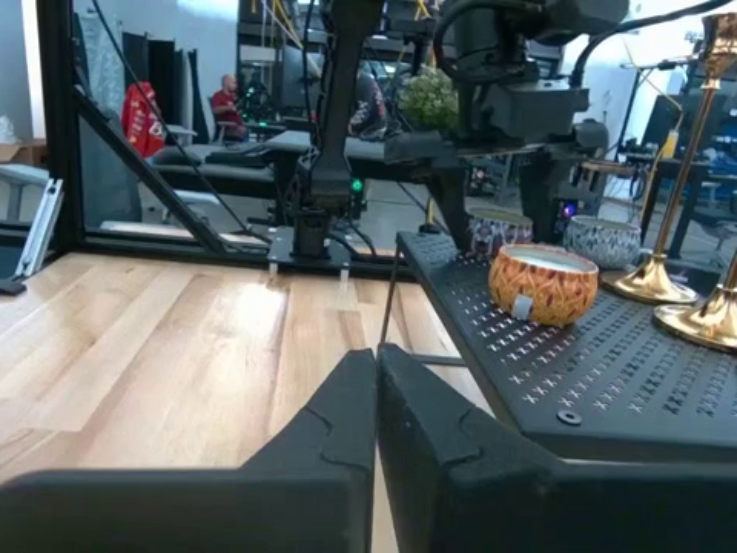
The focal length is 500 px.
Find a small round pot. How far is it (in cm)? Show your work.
Position in the image: (541, 277)
Endpoints: (490, 270), (594, 296)
Size in the image = √((594 - 490)² + (296 - 270)²) = 107 px
True size ≈ 6.2 cm
Depth = focal length · true size / size in the image = 500 · 6.2 / 107 = 29.0 cm
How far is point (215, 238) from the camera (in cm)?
77.0
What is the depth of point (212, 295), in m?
0.64
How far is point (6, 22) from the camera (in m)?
3.04
